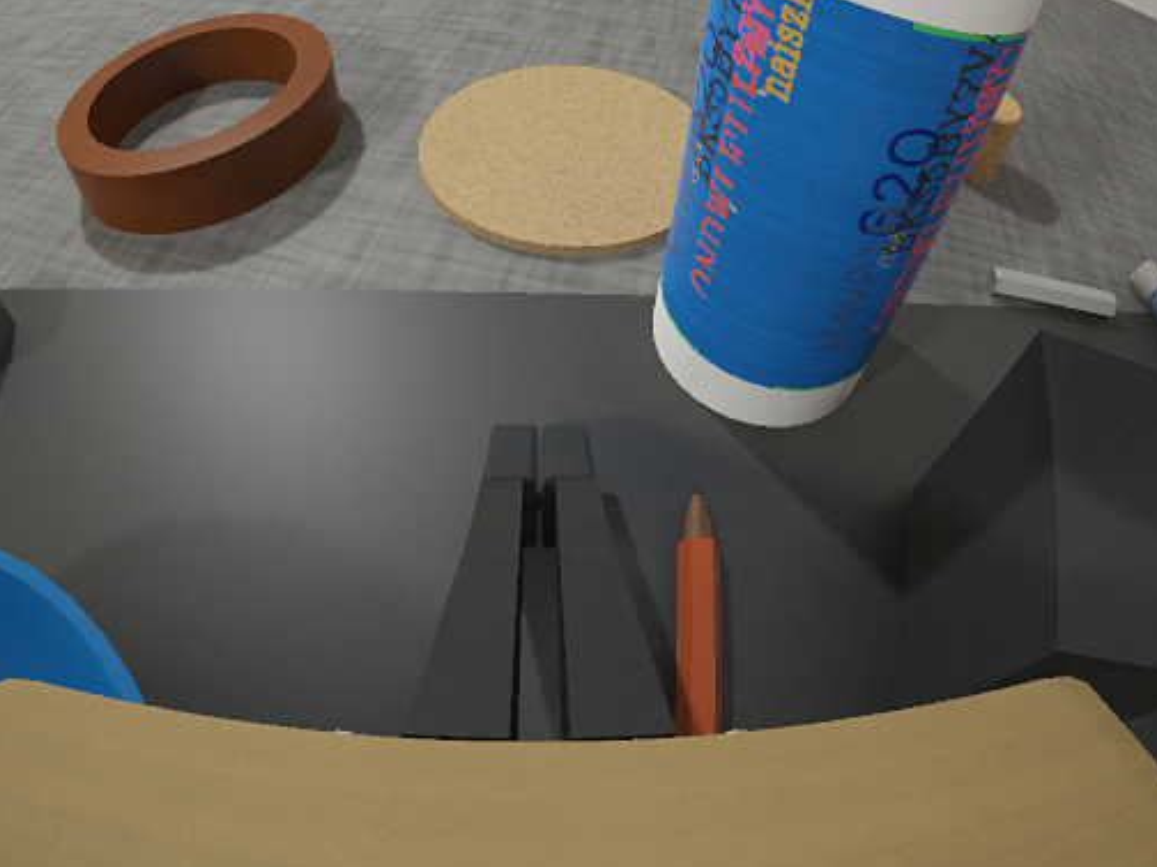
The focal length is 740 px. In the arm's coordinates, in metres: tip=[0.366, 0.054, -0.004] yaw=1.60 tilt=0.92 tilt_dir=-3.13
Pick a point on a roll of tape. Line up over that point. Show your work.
Roll of tape: pixel (221, 159)
Spot straight below the gripper: (538, 471)
Gap right in the picture ≈ -0.091 m
Gap up in the picture ≈ 0.086 m
Picture right, in the arm's axes = (cos(yaw), sin(yaw)) = (cos(1.60), sin(1.60)) = (-0.029, 1.000)
Picture up, in the arm's axes = (-sin(yaw), cos(yaw)) = (-1.000, -0.029)
Move = gap right × picture right + gap up × picture up = -0.091 × (-0.029, 1.000) + 0.086 × (-1.000, -0.029) = (-0.083, -0.093) m
New position = tip + move = (0.366, 0.054) + (-0.083, -0.093) = (0.283, -0.039) m
Distance to move = √((-0.083)² + (-0.093)²) = 0.125 m
Lined up before the move (within 0.02 m)? 0.125 ≥ 0.02, so no
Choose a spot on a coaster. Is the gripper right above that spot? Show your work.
Coaster: pixel (557, 159)
Spot straight below the gripper: (538, 471)
Gap right in the picture ≈ 0.006 m
Gap up in the picture ≈ 0.105 m
Picture right, in the arm's axes = (cos(yaw), sin(yaw)) = (cos(1.60), sin(1.60)) = (-0.029, 1.000)
Picture up, in the arm's axes = (-sin(yaw), cos(yaw)) = (-1.000, -0.029)
Move = gap right × picture right + gap up × picture up = 0.006 × (-0.029, 1.000) + 0.105 × (-1.000, -0.029) = (-0.105, 0.003) m
New position = tip + move = (0.366, 0.054) + (-0.105, 0.003) = (0.261, 0.057) m
Distance to move = √((-0.105)² + 0.003²) = 0.105 m
Lined up (within 0.02 m)? 0.105 ≥ 0.02, so no
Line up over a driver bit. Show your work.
Driver bit: pixel (1050, 293)
Spot straight below the gripper: (538, 471)
Gap right in the picture ≈ 0.156 m
Gap up in the picture ≈ 0.050 m
Picture right, in the arm's axes = (cos(yaw), sin(yaw)) = (cos(1.60), sin(1.60)) = (-0.029, 1.000)
Picture up, in the arm's axes = (-sin(yaw), cos(yaw)) = (-1.000, -0.029)
Move = gap right × picture right + gap up × picture up = 0.156 × (-0.029, 1.000) + 0.050 × (-1.000, -0.029) = (-0.055, 0.155) m
New position = tip + move = (0.366, 0.054) + (-0.055, 0.155) = (0.311, 0.209) m
Distance to move = √((-0.055)² + 0.155²) = 0.164 m
Lined up before the move (within 0.02 m)? 0.164 ≥ 0.02, so no
